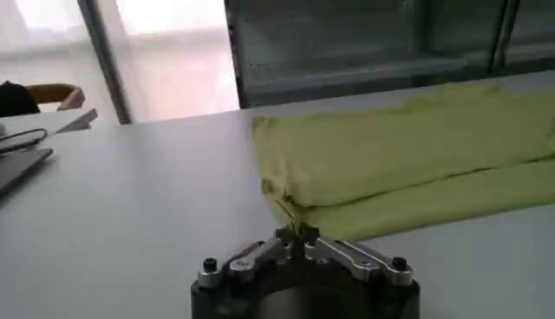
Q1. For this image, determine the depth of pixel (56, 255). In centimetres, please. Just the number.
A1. 23.0

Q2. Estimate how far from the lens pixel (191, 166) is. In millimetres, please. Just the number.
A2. 358

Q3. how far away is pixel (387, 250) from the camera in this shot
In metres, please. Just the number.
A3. 0.201

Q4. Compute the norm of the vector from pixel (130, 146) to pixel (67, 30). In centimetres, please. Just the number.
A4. 147.0

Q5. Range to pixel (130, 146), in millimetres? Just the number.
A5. 438

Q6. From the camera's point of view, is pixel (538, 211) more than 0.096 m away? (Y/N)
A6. Y

